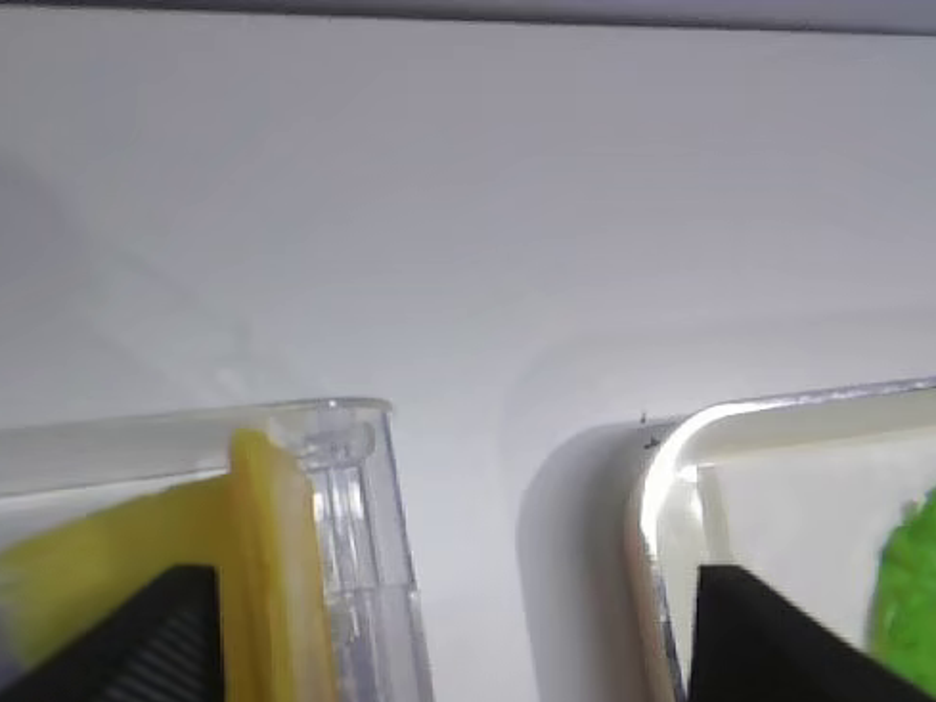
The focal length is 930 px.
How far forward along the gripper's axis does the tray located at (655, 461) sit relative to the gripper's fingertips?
Close to 8.9 centimeters.
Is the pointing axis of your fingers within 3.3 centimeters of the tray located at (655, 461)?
no
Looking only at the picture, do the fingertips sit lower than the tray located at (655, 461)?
Yes.
